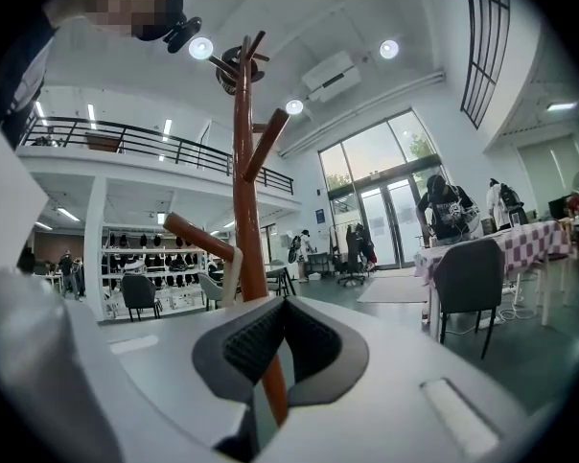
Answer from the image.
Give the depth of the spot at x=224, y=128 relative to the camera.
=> Approx. 11.8 feet
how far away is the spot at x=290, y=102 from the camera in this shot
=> Approx. 10.5 feet
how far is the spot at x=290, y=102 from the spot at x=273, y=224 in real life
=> Approx. 14.0 feet
